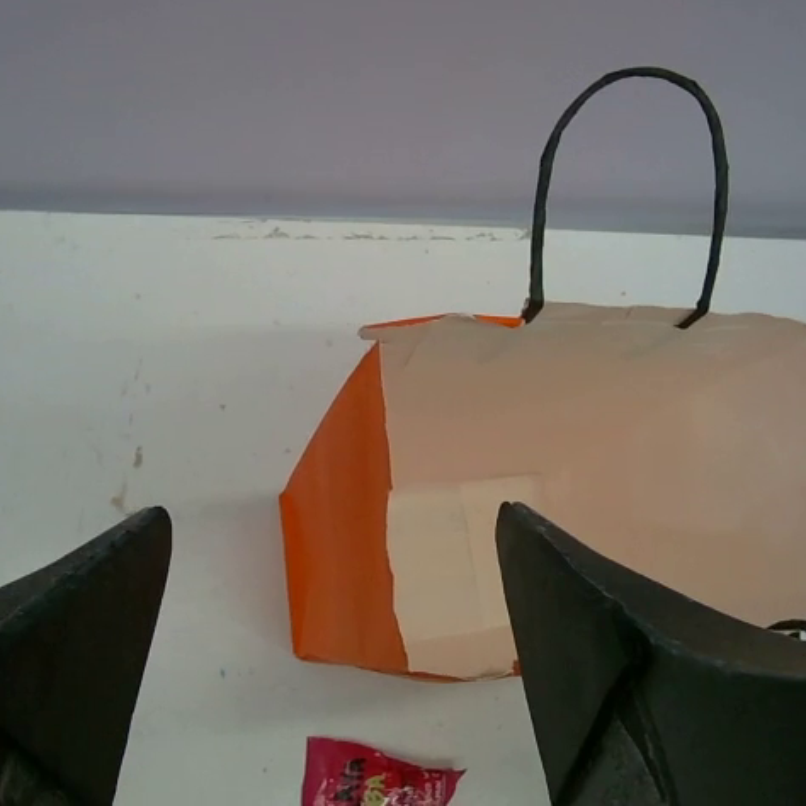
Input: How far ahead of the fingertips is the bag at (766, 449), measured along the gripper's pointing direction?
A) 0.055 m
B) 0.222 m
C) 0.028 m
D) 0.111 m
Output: D
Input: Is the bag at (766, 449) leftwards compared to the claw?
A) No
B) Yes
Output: A
